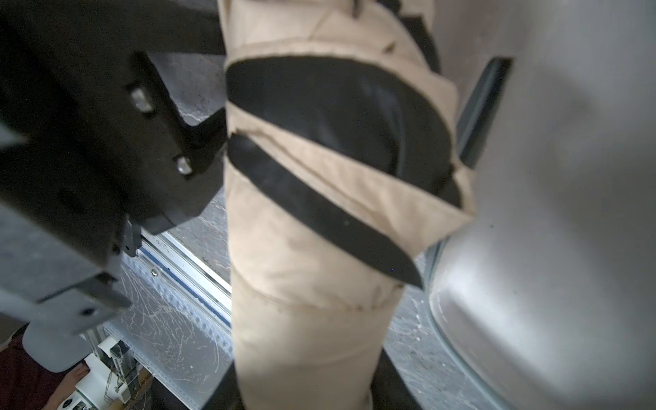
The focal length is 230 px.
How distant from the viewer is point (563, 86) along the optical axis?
7.4 cm

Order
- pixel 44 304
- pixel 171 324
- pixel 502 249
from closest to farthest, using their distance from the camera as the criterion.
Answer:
pixel 44 304 < pixel 502 249 < pixel 171 324

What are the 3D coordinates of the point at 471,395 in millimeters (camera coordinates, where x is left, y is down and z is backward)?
(-105, 120, -155)

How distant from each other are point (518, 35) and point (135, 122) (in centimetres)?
11.8

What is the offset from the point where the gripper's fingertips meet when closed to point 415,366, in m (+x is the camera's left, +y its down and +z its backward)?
(-0.071, 0.056, -0.068)

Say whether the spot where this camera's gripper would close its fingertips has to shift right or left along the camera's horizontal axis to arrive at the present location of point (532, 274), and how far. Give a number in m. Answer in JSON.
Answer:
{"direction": "right", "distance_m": 0.097}

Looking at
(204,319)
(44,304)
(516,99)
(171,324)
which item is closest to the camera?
(44,304)

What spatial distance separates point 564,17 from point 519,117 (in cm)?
2.6

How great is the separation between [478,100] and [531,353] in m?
0.127

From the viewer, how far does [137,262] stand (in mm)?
289

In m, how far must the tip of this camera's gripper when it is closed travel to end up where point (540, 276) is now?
0.102

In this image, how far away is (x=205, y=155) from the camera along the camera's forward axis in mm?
84

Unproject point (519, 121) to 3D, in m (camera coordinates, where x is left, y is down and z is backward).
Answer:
(-0.073, -0.028, -0.082)

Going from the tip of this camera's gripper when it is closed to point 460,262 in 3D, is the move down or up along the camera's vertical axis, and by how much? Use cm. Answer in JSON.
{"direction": "up", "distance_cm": 2.4}

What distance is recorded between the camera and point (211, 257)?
0.703ft

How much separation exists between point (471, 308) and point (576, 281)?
4.4 centimetres

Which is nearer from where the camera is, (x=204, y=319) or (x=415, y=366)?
(x=415, y=366)

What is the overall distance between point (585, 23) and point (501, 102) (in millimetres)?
24

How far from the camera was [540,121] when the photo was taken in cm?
8.0

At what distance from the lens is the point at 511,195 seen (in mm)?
93

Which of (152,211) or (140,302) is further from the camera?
(140,302)

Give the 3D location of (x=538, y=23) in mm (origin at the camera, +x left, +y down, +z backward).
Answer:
(-69, -52, -70)

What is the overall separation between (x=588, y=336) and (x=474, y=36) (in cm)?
13.3

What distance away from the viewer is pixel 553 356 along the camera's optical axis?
4.60 inches

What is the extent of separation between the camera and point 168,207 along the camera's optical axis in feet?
0.274

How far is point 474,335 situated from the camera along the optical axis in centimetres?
13.2

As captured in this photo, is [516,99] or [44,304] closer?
[44,304]
